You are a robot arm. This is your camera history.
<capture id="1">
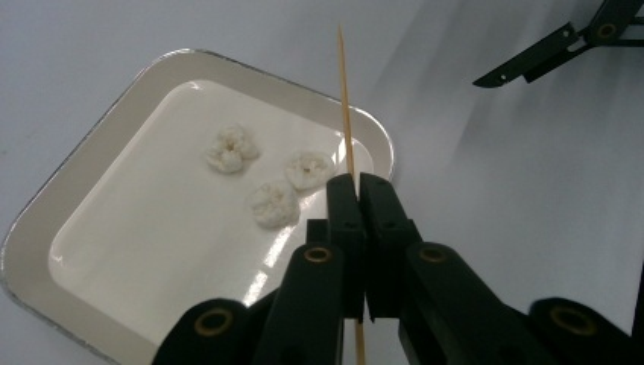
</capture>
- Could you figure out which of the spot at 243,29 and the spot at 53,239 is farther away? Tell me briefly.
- The spot at 243,29, by depth.
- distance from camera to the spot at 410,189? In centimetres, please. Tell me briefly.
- The spot at 410,189 sits about 17.4 centimeters away.
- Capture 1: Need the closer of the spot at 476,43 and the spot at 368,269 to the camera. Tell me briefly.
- The spot at 368,269 is in front.
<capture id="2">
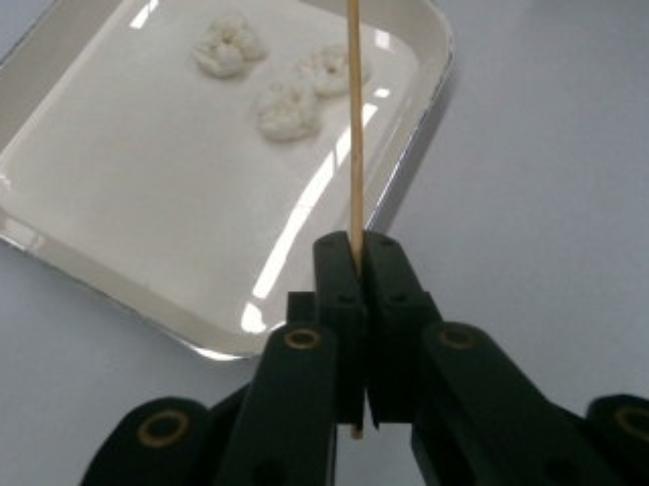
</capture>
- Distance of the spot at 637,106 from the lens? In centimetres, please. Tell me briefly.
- That's 17.0 centimeters.
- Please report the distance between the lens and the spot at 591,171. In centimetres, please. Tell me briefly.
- Approximately 16.2 centimeters.
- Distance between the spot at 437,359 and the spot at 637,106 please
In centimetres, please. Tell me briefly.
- Somewhere around 16.1 centimeters.
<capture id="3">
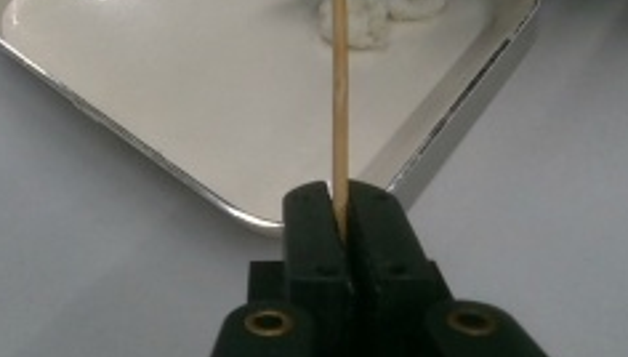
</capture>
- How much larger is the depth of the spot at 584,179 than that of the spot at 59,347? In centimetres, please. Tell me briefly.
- By about 5.1 centimeters.
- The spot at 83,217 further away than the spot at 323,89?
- no
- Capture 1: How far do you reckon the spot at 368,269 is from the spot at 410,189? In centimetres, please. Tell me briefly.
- roughly 10.0 centimeters
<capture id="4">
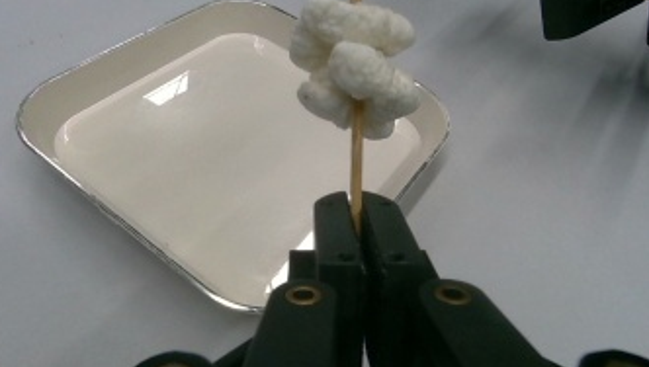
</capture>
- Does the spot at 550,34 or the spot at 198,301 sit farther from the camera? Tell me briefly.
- My answer is the spot at 550,34.
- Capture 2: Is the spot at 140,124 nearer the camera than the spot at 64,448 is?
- no
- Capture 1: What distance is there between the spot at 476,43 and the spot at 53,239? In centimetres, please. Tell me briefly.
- Roughly 26.5 centimeters in a straight line.
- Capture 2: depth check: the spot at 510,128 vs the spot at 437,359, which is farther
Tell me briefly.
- The spot at 510,128 is farther.
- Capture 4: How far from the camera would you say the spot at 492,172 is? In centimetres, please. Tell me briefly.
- Roughly 21.6 centimeters.
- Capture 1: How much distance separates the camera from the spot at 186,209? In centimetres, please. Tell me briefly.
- Around 17.1 centimeters.
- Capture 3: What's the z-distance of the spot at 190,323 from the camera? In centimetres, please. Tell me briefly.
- Looks like 13.9 centimeters.
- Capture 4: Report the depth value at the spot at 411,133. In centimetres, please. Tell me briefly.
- Approximately 22.0 centimeters.
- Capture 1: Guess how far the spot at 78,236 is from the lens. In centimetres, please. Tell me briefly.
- Close to 16.7 centimeters.
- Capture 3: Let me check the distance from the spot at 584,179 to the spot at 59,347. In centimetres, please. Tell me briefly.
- The distance is about 15.6 centimeters.
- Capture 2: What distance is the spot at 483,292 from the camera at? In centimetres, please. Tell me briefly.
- Its depth is about 14.9 centimeters.
